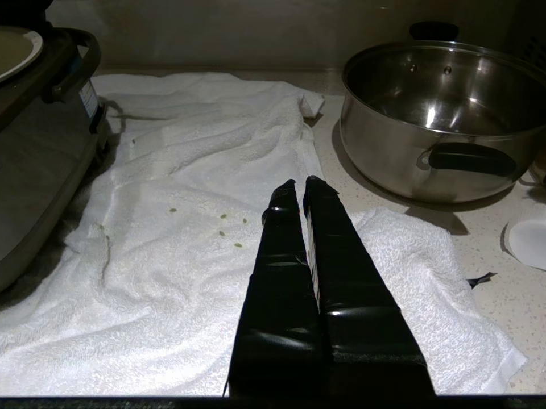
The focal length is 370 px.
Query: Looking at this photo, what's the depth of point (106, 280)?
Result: 0.370 meters or so.
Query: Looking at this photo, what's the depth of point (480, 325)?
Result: 0.294 meters or so.
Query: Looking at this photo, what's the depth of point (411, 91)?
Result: 0.545 meters or so.
